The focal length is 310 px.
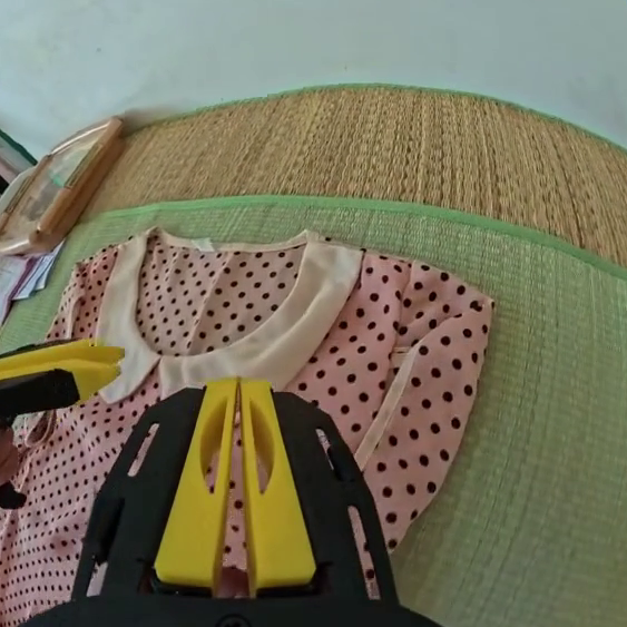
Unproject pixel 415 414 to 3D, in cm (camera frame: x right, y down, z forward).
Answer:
(8.0, 7.2, 22.6)

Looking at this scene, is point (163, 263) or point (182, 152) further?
point (182, 152)

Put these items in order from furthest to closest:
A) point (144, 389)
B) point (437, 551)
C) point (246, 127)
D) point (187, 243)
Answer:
1. point (246, 127)
2. point (187, 243)
3. point (144, 389)
4. point (437, 551)

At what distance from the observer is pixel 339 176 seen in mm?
383

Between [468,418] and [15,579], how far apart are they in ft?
1.989

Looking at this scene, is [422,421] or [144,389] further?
[144,389]

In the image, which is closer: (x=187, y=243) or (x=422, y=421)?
(x=422, y=421)

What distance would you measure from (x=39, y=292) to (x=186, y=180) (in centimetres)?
36.4

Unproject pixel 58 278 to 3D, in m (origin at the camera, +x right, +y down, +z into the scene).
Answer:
(-0.461, -0.092, 0.459)

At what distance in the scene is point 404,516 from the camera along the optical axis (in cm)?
19.4

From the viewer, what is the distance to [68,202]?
501 millimetres

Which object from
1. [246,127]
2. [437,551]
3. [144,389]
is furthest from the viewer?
[246,127]

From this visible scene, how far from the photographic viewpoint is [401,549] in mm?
189

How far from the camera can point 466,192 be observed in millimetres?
333

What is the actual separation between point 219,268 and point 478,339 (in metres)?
0.265

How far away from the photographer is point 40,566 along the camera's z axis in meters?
0.199

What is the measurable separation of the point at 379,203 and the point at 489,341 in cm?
18.3

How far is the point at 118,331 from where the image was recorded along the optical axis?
0.334 m

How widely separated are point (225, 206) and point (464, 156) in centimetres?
31.2

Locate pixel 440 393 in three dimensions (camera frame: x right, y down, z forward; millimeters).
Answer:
(99, 56, 229)

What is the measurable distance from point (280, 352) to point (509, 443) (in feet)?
0.677

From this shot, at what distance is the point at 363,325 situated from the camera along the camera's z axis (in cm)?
27.2

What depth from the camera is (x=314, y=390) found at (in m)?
0.255
